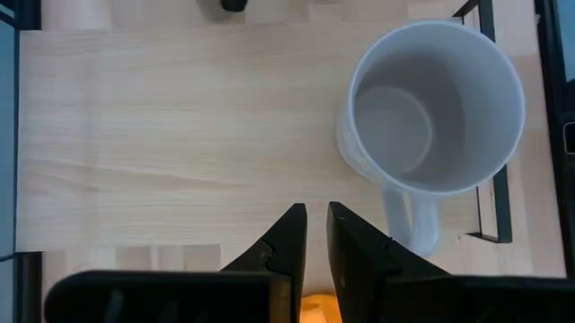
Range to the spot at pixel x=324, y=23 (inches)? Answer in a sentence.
The scene depth at the spot at pixel x=324, y=23 is 10.4 inches.
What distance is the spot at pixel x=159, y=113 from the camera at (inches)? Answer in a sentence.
The distance between the camera and the spot at pixel x=159, y=113 comes out to 10.2 inches.
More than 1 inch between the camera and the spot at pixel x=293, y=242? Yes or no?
yes
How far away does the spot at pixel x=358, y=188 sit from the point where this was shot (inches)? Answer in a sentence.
The depth of the spot at pixel x=358, y=188 is 10.1 inches.
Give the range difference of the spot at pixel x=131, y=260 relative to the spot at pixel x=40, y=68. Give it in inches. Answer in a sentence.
Seen from the camera, the spot at pixel x=131, y=260 lies further off than the spot at pixel x=40, y=68 by about 5.1 inches.
